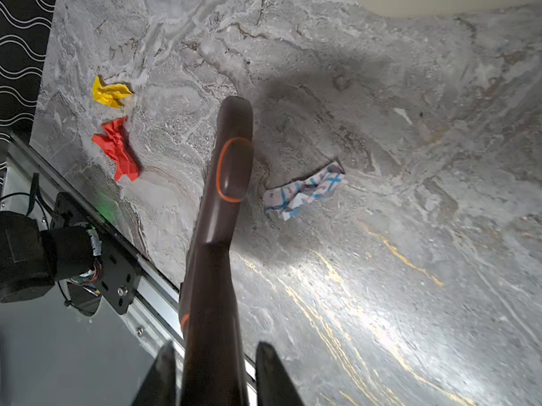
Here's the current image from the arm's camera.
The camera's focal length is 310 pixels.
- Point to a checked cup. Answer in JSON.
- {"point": null}
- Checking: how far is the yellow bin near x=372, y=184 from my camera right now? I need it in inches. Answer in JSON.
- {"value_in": null}
- For this image, determine the depth of the spot at x=420, y=320. I need it in inches. Answer in JSON.
- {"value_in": 9.6}
- How far away does the spot at x=522, y=96 sit from the point where this was shot? I need it in inches. Answer in JSON.
- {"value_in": 8.4}
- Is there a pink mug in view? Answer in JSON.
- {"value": false}
